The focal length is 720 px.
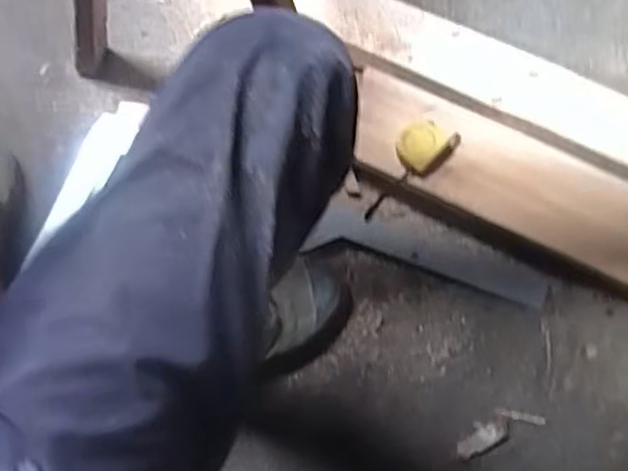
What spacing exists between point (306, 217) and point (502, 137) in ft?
1.849

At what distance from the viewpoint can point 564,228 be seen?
0.867 meters

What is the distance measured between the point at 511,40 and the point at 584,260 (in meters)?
0.349

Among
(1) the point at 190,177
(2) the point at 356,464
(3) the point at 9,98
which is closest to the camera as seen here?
(1) the point at 190,177

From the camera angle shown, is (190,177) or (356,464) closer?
(190,177)

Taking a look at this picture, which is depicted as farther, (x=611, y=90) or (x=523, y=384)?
(x=611, y=90)

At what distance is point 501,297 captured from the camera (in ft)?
2.873

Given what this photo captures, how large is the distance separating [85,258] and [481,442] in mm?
566

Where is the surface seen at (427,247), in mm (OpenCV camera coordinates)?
(142, 15, 897)

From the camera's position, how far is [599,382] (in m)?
0.830

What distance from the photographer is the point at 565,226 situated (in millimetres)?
868

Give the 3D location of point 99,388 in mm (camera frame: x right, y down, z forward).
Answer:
(-103, 74, 353)

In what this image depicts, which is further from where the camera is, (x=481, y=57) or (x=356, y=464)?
(x=481, y=57)

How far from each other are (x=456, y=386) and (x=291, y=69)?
1.751 ft

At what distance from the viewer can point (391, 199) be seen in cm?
90.7

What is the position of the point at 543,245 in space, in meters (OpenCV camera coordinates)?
(0.281, 0.012, 0.869)

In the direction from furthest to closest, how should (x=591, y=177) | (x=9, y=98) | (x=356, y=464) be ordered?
(x=9, y=98), (x=591, y=177), (x=356, y=464)

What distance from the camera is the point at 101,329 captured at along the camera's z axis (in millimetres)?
362

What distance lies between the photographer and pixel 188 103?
0.400 meters

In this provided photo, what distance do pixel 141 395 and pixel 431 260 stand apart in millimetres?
583

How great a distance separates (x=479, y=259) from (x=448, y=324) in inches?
3.64

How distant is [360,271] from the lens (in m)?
0.885

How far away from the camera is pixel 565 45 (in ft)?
3.262
